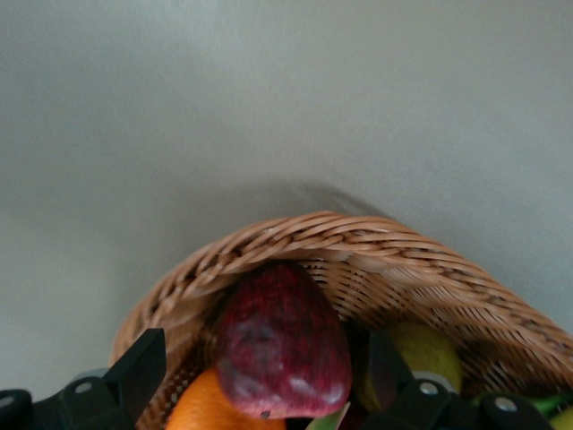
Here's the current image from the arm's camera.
Does the wicker basket at pixel 339,236 appear to the left of the jaws? Reply YES or NO. -> NO.
The wicker basket at pixel 339,236 is the goal: which vertical direction on screen gets the dark red apple there? -> Up.
